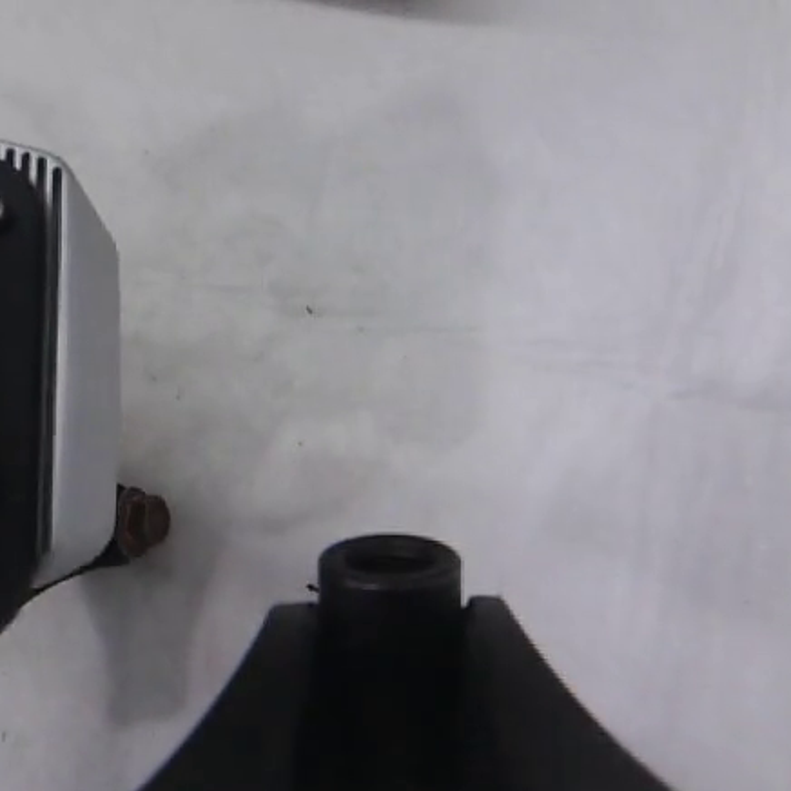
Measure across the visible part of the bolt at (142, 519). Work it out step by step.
Actual span ~ 1.8 cm
Opposite edges: (140, 556), (145, 493)
Span in pixels = sqrt((145 - 140)**2 + (556 - 493)**2) = 63 px
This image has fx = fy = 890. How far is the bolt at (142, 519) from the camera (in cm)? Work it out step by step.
Depth = focal length * actual span / span in pixels = 890 * 1.8 / 63 = 25.4 cm
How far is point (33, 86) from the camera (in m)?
0.305
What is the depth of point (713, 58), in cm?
27.0
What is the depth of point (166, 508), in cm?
27.1
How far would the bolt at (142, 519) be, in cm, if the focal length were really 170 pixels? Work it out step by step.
Depth = focal length * actual span / span in pixels = 170 * 1.8 / 63 = 4.9 cm
